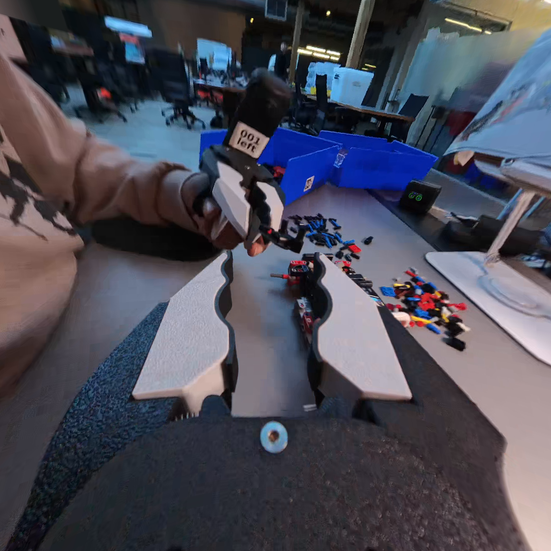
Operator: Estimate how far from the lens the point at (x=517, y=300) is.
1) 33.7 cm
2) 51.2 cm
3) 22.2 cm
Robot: 1) 33.7 cm
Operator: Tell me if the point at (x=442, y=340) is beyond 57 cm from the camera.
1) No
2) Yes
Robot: 1) No
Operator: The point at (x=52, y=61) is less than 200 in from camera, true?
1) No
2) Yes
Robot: 2) Yes
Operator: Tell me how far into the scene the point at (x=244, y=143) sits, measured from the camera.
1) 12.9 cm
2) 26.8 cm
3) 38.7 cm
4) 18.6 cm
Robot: 2) 26.8 cm
